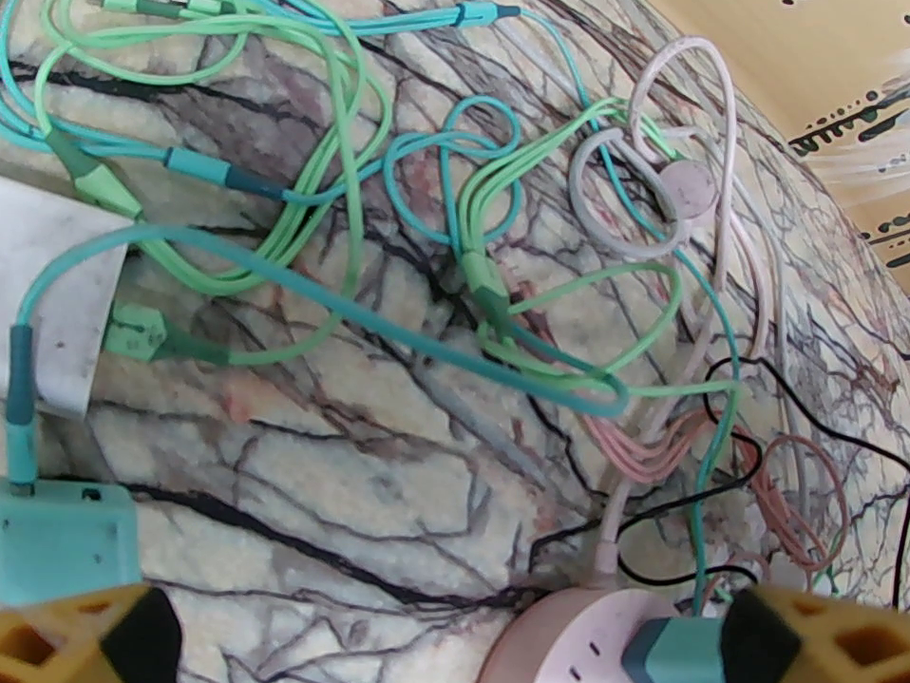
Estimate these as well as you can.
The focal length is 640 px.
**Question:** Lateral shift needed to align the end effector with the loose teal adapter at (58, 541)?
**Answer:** left by 0.084 metres

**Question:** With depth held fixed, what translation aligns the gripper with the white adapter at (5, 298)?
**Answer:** left by 0.101 metres, up by 0.031 metres

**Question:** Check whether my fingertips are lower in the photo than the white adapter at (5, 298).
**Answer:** yes

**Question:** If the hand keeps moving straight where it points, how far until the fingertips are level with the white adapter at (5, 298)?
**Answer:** approximately 0.056 metres

